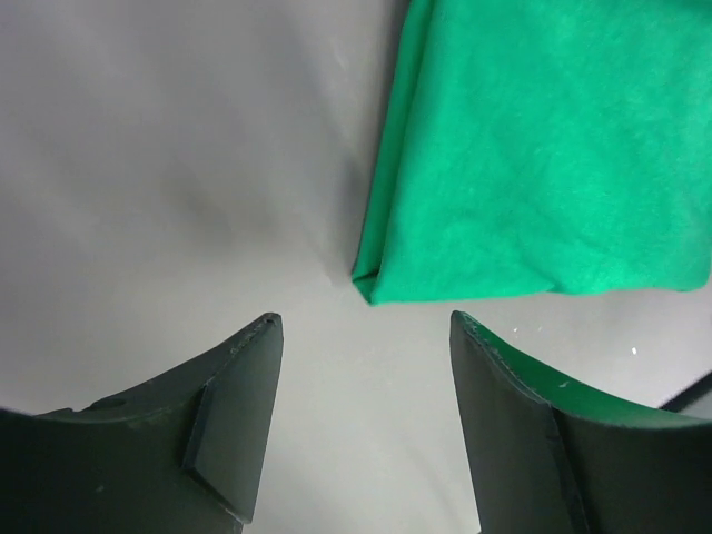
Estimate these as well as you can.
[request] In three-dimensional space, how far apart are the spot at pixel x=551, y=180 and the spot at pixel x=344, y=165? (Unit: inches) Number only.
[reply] 4
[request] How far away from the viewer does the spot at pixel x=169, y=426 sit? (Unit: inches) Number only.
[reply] 3
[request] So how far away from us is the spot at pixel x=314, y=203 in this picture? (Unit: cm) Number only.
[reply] 17
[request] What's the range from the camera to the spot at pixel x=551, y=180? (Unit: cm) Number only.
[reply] 19
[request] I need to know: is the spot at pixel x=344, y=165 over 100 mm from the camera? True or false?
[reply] True
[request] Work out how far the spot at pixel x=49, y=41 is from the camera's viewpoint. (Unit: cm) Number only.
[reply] 12
